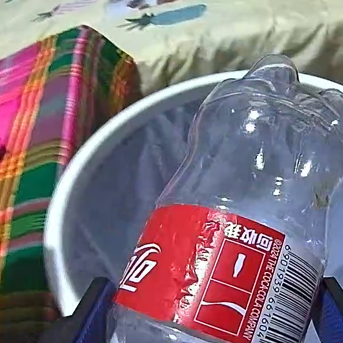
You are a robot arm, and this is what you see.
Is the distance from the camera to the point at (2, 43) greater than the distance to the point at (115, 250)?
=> Yes
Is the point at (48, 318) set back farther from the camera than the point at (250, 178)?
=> Yes
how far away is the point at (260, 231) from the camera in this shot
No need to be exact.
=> Roughly 9 centimetres
